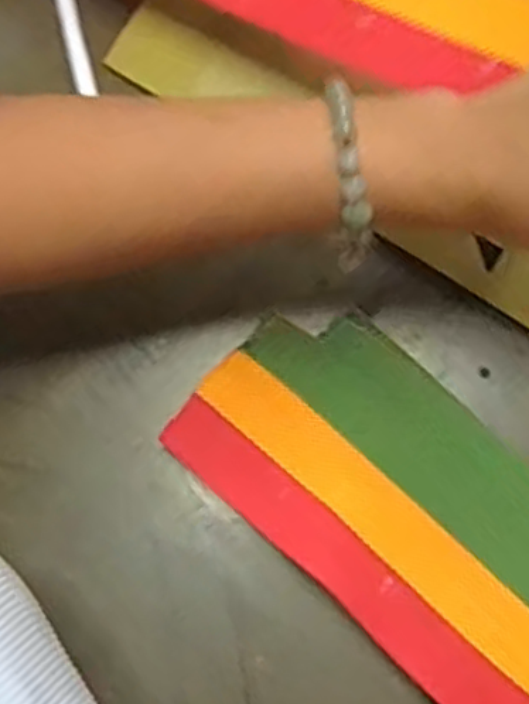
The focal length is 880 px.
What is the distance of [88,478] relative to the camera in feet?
1.290

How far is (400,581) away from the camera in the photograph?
0.361 m

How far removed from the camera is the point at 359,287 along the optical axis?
1.306 feet

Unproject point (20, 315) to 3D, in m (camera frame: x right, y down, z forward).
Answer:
(-0.106, -0.017, 0.391)

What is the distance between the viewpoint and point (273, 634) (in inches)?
14.39

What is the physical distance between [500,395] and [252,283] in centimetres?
12.3

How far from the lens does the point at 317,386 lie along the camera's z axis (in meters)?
0.373

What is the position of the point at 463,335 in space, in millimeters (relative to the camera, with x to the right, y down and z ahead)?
(91, -8, 392)

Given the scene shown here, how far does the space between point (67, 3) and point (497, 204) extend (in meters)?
0.248

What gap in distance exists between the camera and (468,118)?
294 millimetres

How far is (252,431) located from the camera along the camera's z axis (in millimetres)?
369

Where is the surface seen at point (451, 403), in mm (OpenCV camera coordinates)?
(82, 22, 379)

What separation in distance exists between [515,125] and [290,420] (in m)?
0.152

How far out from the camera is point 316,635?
36.3 centimetres

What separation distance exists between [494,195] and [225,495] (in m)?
0.167

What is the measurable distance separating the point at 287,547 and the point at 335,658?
47 millimetres

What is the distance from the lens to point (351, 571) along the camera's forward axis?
36.3 centimetres
